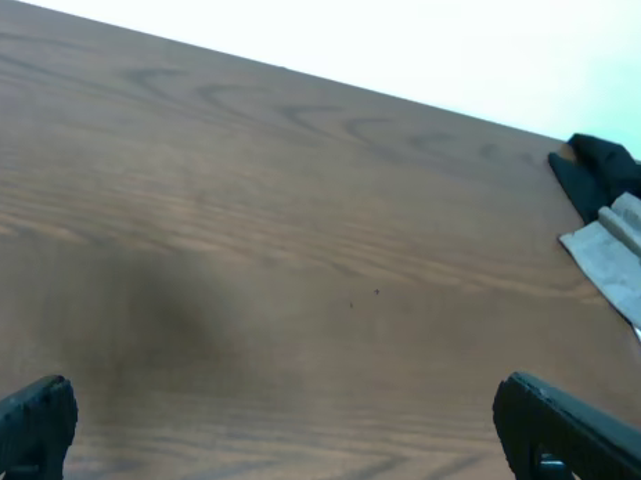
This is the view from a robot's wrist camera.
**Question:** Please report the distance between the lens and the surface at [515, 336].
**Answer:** Around 52.1 centimeters

